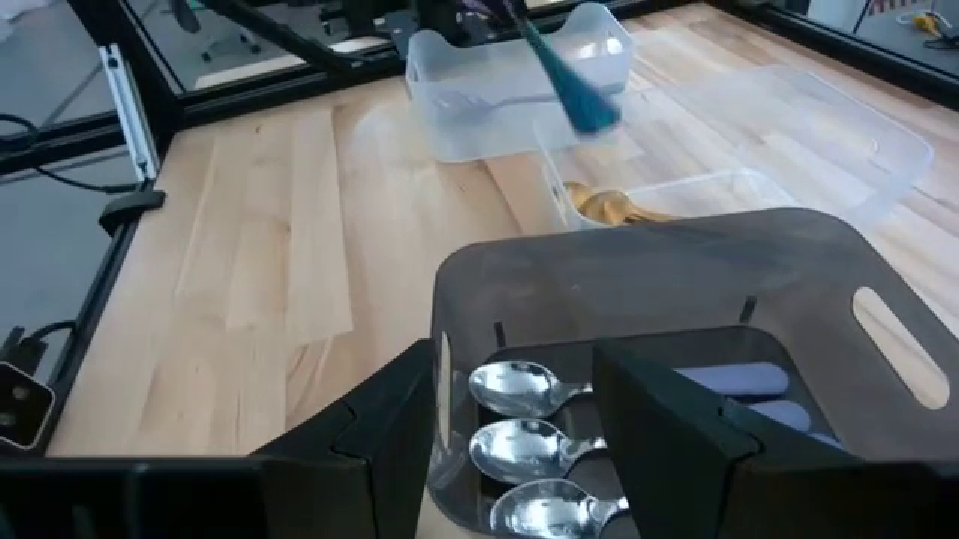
Input: In the gripper frame, how far must I translate up or down so I'm aligned with the silver spoon seen at (x=547, y=509) in millimeters?
Output: 118 down
Input: Identify whether the silver spoon seen at (x=547, y=509) is left or right of the gripper in the image.
Output: right
Input: Give the depth of the silver spoon seen at (x=547, y=509) relative to the camera. In millimeters, please. Number only.
Output: 214
